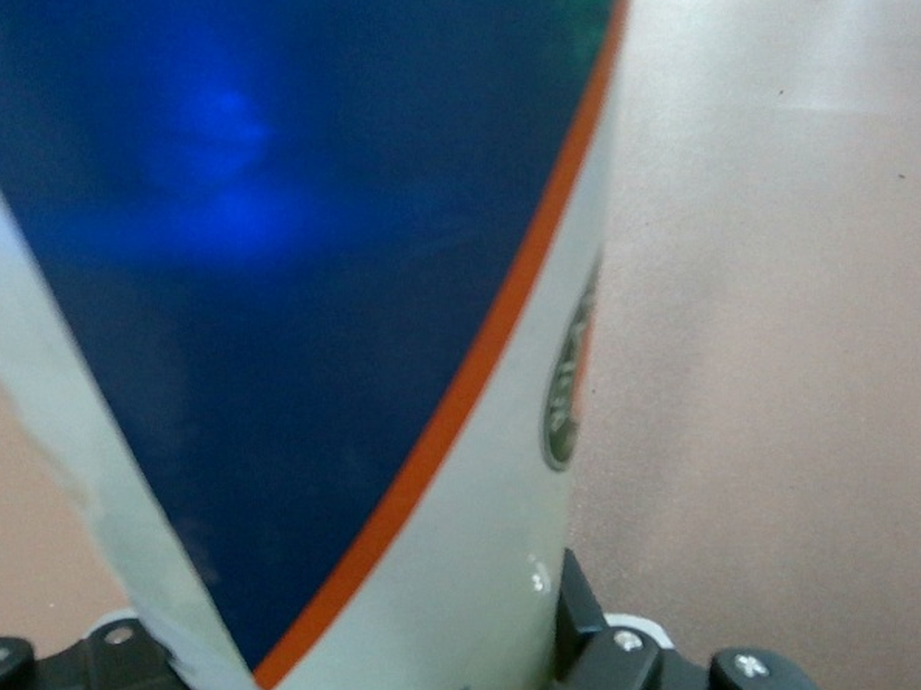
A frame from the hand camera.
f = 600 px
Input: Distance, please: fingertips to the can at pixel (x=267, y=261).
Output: The gap is 130 mm.
